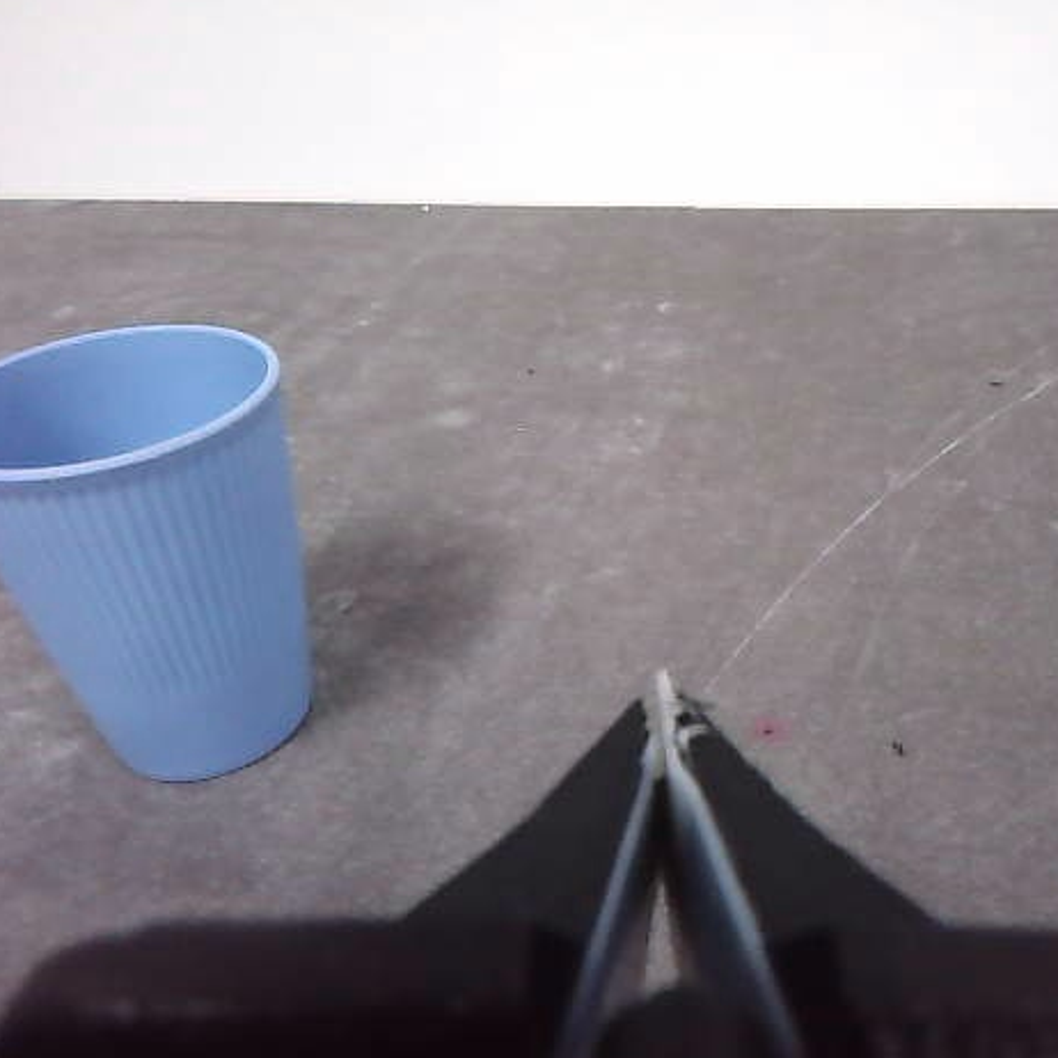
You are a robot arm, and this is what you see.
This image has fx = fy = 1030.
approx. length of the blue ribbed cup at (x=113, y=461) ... 12.2 centimetres
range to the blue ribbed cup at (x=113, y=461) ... 22.8 centimetres
